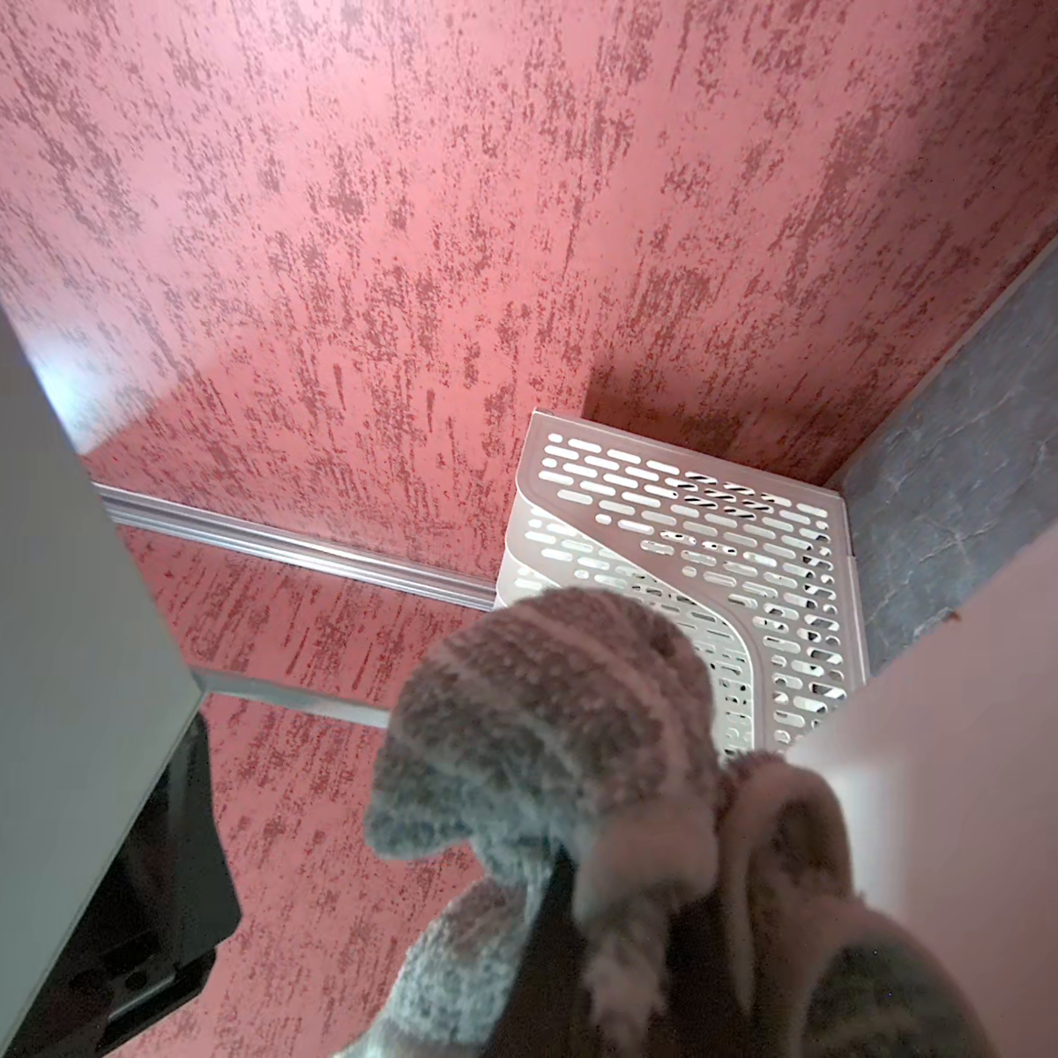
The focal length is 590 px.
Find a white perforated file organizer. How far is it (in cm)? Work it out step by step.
Position in the image: (726, 541)
Edge pixels: (506, 543), (862, 645)
Span in pixels = √((862 − 506)² + (645 − 543)²) = 370 px
Physical span ≈ 28.8 cm
Depth = focal length × physical span / span in pixels = 590 × 28.8 / 370 = 45.9 cm
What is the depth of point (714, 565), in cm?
43.6
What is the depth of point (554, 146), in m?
0.370
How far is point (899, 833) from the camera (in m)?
0.114
